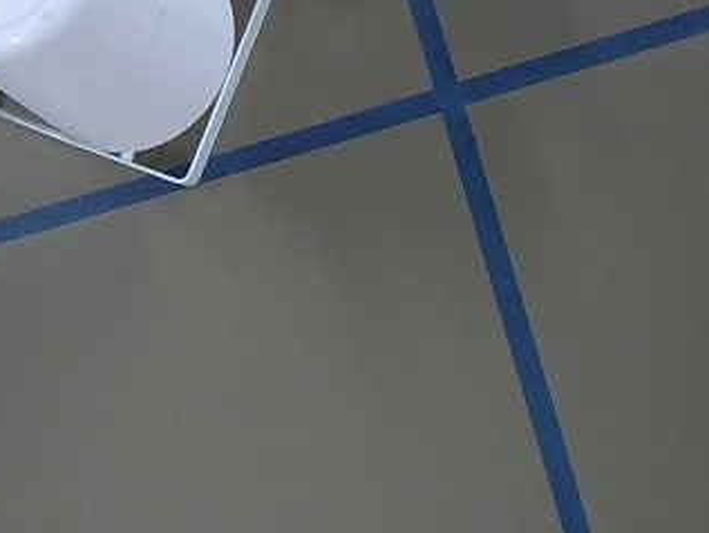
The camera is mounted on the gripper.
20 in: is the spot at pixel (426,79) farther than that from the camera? no
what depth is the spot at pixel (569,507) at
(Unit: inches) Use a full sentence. The spot at pixel (569,507) sits 16.0 in from the camera.
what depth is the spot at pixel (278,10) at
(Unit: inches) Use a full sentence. Along the camera's viewing axis, the spot at pixel (278,10) is 16.7 in out.
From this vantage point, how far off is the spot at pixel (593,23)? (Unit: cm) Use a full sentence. The depth of the spot at pixel (593,23) is 41.0 cm.
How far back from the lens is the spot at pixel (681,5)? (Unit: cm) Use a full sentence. From the lens, the spot at pixel (681,5) is about 40.6 cm away.
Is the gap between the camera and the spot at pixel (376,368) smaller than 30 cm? no
